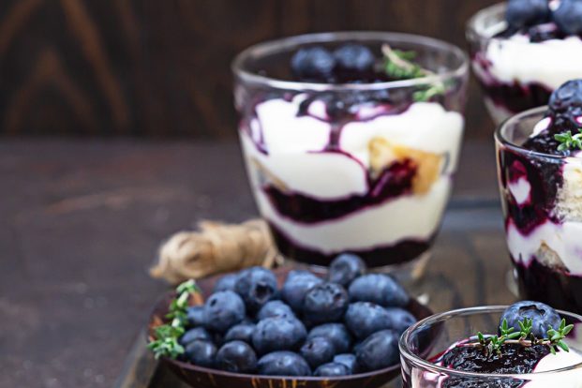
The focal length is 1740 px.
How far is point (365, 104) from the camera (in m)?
0.692
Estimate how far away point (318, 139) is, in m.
0.695
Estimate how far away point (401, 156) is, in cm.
70.1
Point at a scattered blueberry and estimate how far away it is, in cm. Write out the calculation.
Position in the image: (532, 314)
Opposite edges: (503, 312), (561, 320)
Size in the image = √((561 - 503)² + (320 - 312)²) = 59 px
True size ≈ 1.9 cm
Depth = focal length · true size / size in the image = 1740 · 1.9 / 59 = 56.0 cm
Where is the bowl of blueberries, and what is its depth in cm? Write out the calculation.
Position in the image: (290, 335)
Opposite edges: (149, 338), (430, 313)
Size in the image = √((430 - 149)² + (338 - 313)²) = 282 px
True size ≈ 10.3 cm
Depth = focal length · true size / size in the image = 1740 · 10.3 / 282 = 63.6 cm
